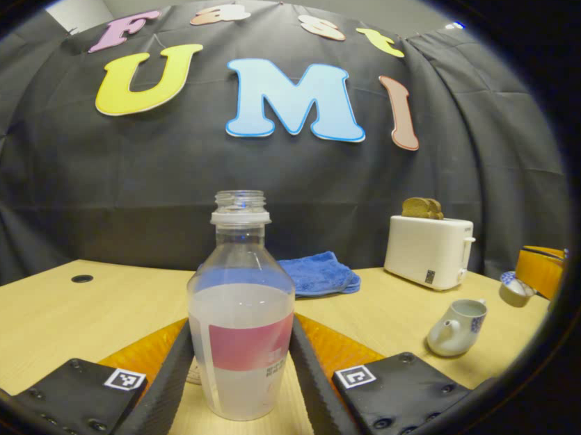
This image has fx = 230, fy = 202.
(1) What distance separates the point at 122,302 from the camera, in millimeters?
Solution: 301 mm from the camera.
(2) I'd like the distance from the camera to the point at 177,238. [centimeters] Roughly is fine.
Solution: The depth is 51 cm.
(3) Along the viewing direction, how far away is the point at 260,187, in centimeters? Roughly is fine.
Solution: Somewhere near 55 cm.
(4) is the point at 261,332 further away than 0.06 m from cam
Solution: Yes
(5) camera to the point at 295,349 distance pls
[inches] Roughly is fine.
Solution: It's 4 in away.
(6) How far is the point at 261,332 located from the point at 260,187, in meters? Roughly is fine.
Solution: That's roughly 0.48 m.
